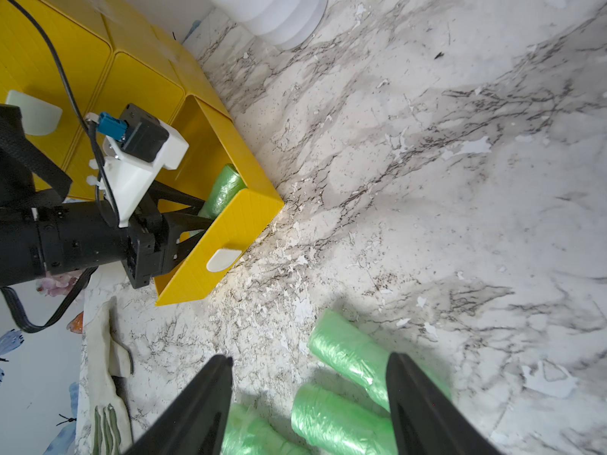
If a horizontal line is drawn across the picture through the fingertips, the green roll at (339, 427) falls below it.
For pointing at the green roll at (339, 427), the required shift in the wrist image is down.
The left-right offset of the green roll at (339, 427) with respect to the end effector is 2.8 cm to the right.
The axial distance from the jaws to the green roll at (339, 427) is 5.1 cm.
